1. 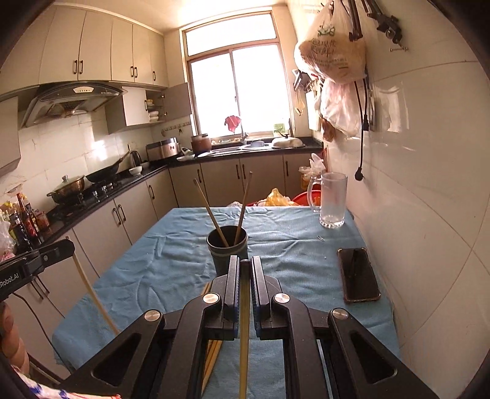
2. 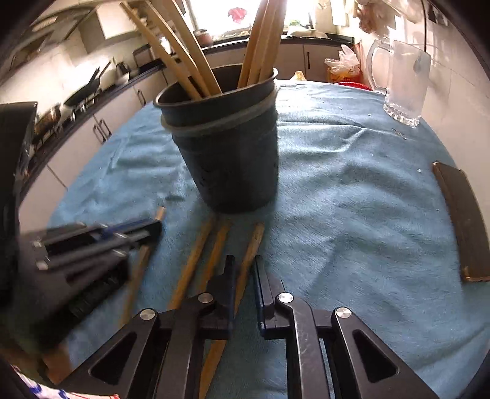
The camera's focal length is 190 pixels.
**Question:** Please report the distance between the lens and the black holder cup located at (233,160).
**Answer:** 11.2 centimetres

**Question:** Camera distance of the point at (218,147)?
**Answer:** 10.3 centimetres

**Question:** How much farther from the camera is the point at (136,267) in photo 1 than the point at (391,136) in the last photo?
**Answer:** 26.8 centimetres

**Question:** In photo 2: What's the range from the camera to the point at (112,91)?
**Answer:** 89.4 centimetres

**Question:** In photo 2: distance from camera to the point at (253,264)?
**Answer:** 11.6 centimetres

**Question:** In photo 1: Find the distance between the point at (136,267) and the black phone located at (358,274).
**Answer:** 56.2 centimetres

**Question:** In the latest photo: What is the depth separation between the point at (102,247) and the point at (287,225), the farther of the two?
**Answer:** 5.6 centimetres

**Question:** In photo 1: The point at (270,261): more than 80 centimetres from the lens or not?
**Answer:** no

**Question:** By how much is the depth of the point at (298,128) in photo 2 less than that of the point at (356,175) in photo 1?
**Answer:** 43.2 centimetres

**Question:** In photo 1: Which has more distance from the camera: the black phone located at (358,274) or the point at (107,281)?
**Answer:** the point at (107,281)

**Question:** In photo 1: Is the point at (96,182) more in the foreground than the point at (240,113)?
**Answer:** yes

